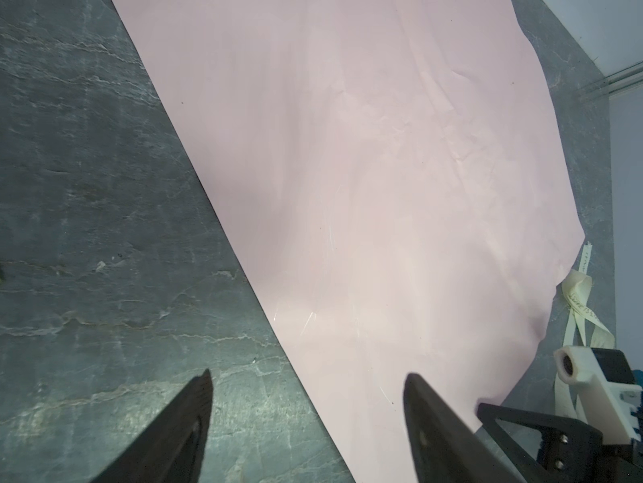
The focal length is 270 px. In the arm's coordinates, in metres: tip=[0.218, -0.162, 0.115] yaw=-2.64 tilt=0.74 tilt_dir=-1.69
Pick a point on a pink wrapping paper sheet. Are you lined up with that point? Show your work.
Pink wrapping paper sheet: pixel (364, 121)
Spot straight below the gripper: (227, 334)
Offset right in the picture ≈ 0.120 m
Offset up in the picture ≈ 0.168 m
Picture right, in the arm's axes = (cos(yaw), sin(yaw)) = (cos(-2.64), sin(-2.64)) = (-0.877, -0.481)
Picture up, in the arm's axes = (-sin(yaw), cos(yaw)) = (0.481, -0.877)
Move = offset right × picture right + offset up × picture up = 0.120 × (-0.877, -0.481) + 0.168 × (0.481, -0.877) = (-0.024, -0.205) m
Goal = tip + move = (0.218, -0.162) + (-0.024, -0.205) = (0.194, -0.367) m
Length of the move = √((-0.024)² + (-0.205)²) = 0.206 m
Lined up (within 0.02 m)? 0.206 ≥ 0.02, so no
